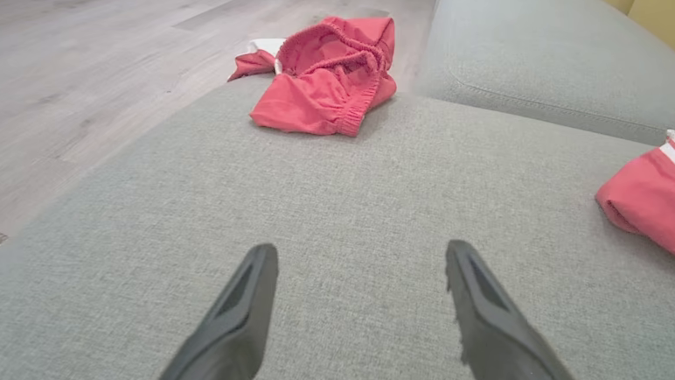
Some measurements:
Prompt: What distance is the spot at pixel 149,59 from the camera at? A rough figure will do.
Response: 144 centimeters

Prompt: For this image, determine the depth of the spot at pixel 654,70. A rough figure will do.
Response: 70 centimeters

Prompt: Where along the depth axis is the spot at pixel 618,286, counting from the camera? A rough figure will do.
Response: 24 centimeters

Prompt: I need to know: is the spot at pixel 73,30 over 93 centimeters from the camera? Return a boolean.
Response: true

